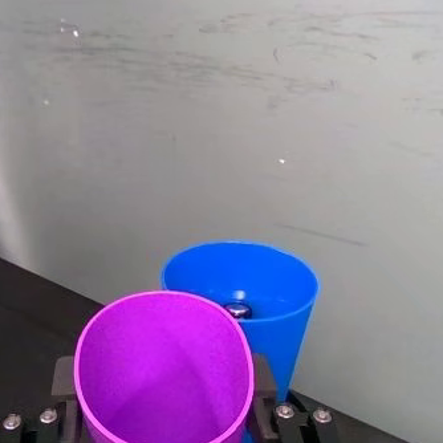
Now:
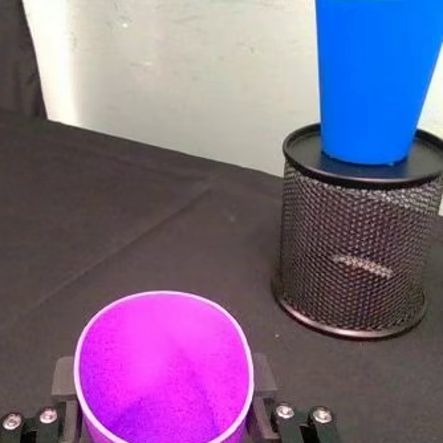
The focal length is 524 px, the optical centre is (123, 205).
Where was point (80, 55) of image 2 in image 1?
[4, 127]
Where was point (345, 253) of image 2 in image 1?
out of view
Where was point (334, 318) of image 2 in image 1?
out of view
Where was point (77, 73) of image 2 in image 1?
[3, 145]
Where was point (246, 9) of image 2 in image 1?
[165, 99]
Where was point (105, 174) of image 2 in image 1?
out of view
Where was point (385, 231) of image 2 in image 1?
out of view
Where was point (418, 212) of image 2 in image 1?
out of view
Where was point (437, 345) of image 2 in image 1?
out of view
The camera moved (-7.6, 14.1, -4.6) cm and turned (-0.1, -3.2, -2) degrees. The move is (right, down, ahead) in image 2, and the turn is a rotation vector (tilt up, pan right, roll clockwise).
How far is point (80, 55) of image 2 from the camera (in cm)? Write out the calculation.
Match in image 1: (4, 127)
Lens distortion: small
With the camera's turn undone = (4, 127) rotated by (0.1, 3.2, 2) degrees = (37, 123)
Parallax in y = 123 − 55 = 68 px
Pixels from centre = 123 − 205 = -82 px
Depth = (focal length × move down − pixels from centre × move ahead) ÷ parallax = (524 × 14.1 − (-82) × (-4.6)) ÷ 68 = (7388.4 − 377.2) ÷ 68 = 7011.2 ÷ 68 = 103.1 cm
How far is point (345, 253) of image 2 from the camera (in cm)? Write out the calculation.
Match in image 1: out of view, so can't triangulate
Estimated depth ≈ 26.0 cm
